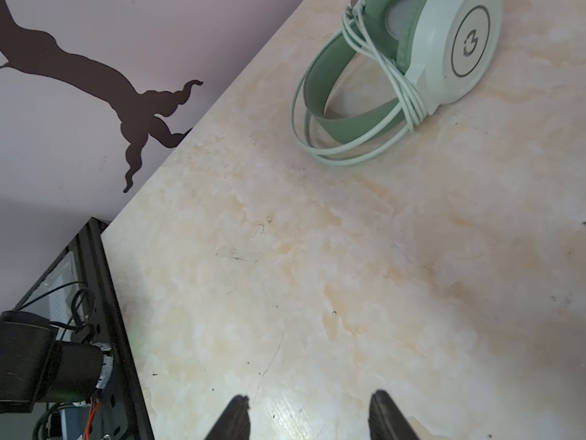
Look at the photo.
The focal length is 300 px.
the mint-green headphones at (427, 30) left/right of gripper = right
Image vertical correction to aim the fingers at the mint-green headphones at (427, 30) = up
gripper advance to level with the mint-green headphones at (427, 30) (mm) = 232
